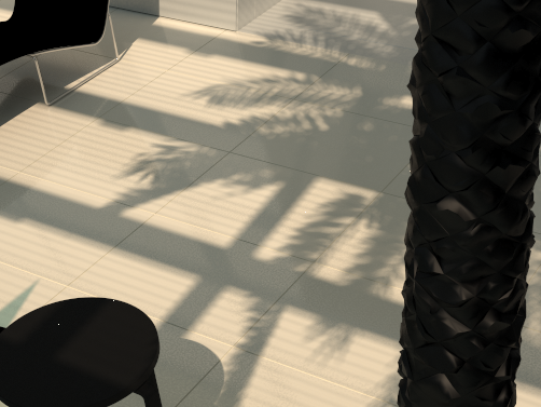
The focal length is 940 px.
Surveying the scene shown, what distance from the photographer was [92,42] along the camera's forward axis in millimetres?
7534

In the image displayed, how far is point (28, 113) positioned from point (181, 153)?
4.48ft

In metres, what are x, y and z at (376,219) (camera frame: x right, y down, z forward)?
(0.63, 0.10, 5.71)

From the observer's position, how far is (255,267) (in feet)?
17.7

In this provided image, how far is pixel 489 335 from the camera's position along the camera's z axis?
6.41 feet

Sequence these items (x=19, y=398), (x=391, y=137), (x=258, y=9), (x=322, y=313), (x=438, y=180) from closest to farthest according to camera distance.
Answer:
(x=438, y=180)
(x=19, y=398)
(x=322, y=313)
(x=391, y=137)
(x=258, y=9)

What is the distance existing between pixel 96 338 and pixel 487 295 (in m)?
2.19

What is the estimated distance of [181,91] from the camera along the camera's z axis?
7330mm

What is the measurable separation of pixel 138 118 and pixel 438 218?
5360 millimetres

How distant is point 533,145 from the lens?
5.83ft

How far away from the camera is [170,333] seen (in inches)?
195

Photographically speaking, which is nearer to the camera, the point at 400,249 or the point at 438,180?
the point at 438,180

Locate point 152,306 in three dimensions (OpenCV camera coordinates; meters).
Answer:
(-0.65, 0.55, 5.16)

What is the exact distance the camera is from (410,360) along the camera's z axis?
2.09 metres

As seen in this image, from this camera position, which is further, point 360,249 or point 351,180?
point 351,180

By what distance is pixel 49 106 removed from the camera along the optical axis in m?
7.28

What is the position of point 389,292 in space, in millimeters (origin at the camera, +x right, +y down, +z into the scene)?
(644, 469, 5110)

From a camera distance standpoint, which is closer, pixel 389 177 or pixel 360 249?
pixel 360 249

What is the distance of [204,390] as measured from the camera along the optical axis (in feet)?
14.9

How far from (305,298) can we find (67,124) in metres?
2.71

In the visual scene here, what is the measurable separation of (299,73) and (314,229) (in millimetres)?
2064

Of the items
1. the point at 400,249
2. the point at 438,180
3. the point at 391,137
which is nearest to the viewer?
the point at 438,180

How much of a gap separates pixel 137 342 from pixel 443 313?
1.99m
